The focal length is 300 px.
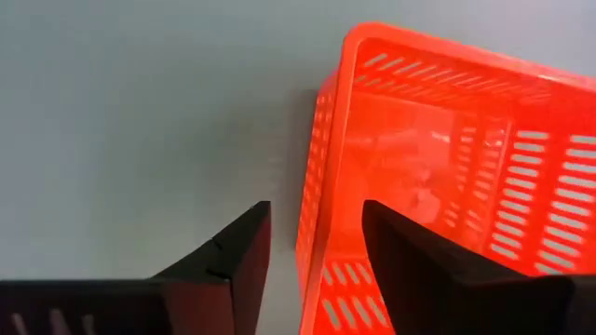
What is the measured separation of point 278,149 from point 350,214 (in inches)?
2.07

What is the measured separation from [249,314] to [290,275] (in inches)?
3.70

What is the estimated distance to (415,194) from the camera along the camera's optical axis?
0.564ft

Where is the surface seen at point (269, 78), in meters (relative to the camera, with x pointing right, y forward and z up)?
(-0.012, 0.143, 0.041)

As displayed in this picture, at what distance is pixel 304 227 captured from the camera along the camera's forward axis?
14.2 cm

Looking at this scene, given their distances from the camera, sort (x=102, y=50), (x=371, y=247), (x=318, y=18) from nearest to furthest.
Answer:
(x=371, y=247), (x=102, y=50), (x=318, y=18)

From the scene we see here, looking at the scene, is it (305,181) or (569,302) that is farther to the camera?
(305,181)

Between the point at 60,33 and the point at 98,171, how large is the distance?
2.20 inches

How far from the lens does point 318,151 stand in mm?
120

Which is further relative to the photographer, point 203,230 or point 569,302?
point 203,230

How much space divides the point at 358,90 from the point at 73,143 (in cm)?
12.8

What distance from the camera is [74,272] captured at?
136 millimetres

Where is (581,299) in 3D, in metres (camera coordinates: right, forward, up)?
(0.035, 0.037, -0.016)

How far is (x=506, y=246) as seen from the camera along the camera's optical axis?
171mm

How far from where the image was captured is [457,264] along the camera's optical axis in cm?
6.3

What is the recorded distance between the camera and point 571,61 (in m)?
0.190

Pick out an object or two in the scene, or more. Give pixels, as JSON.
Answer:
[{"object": "side wall", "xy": [315, 186]}]

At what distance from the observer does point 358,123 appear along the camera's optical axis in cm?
15.4
